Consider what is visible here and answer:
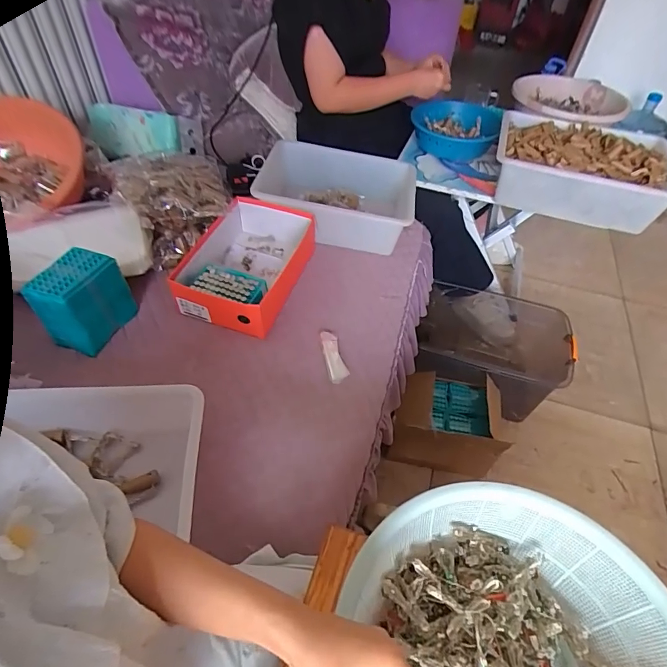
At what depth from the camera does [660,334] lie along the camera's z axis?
59.81 inches

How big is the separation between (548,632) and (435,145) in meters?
1.117

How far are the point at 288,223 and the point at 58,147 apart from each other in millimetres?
569

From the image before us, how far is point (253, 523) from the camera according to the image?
61.3 cm

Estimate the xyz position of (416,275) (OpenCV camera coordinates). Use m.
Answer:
(0.201, -0.140, 1.033)

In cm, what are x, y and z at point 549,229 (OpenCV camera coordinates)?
(91.8, -44.2, 180.7)

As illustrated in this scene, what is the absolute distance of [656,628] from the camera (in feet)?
1.347

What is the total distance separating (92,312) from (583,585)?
0.806 metres

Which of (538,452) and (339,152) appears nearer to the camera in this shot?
(339,152)

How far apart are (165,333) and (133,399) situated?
0.744 feet

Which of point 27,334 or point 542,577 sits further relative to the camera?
point 27,334

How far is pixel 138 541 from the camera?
35.8 centimetres

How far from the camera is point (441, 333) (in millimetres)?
1381

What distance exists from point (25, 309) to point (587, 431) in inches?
56.73

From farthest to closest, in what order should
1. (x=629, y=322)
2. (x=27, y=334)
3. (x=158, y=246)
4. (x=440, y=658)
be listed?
1. (x=629, y=322)
2. (x=158, y=246)
3. (x=27, y=334)
4. (x=440, y=658)

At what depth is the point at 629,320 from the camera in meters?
1.566

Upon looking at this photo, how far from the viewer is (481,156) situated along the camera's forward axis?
1.216m

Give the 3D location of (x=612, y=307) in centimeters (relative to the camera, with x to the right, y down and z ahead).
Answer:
(104.7, -9.7, 159.1)

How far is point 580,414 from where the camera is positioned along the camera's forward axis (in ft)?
4.285

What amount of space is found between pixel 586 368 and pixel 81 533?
4.830 ft

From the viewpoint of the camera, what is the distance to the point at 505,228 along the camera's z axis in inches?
50.40

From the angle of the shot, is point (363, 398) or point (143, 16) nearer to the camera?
point (363, 398)

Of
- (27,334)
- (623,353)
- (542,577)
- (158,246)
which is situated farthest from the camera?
(623,353)
